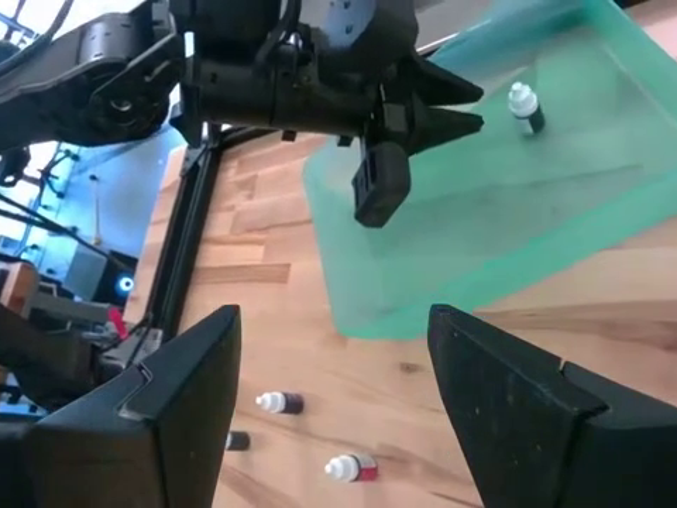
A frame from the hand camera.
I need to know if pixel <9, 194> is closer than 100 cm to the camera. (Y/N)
N

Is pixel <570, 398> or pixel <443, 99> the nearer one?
pixel <570, 398>

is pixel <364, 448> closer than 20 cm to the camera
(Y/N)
N

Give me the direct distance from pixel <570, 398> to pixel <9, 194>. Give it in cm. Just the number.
379.1

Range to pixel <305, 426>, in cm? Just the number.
42.0

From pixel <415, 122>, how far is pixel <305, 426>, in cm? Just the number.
28.2

